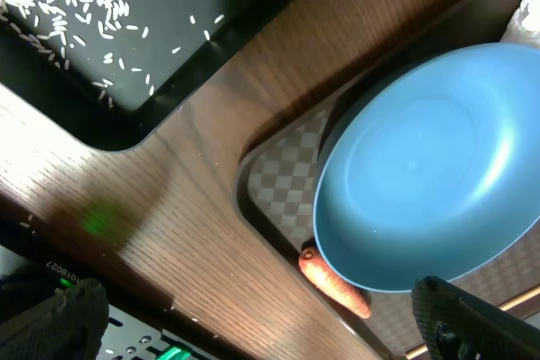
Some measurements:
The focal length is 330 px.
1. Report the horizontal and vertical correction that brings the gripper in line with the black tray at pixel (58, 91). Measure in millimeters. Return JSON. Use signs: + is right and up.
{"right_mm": -113, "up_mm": 37}
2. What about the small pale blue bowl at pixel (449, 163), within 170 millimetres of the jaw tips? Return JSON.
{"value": false}
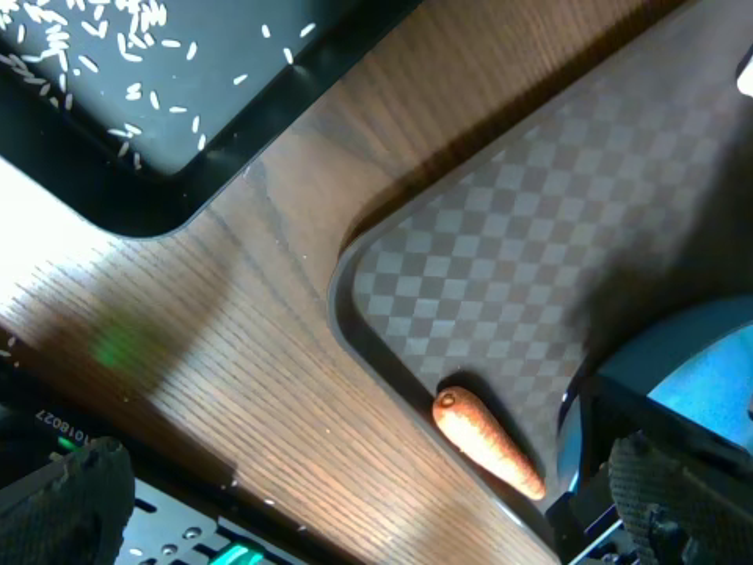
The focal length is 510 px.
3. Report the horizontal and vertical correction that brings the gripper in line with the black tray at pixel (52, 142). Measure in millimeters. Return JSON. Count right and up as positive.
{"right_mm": -114, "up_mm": 38}
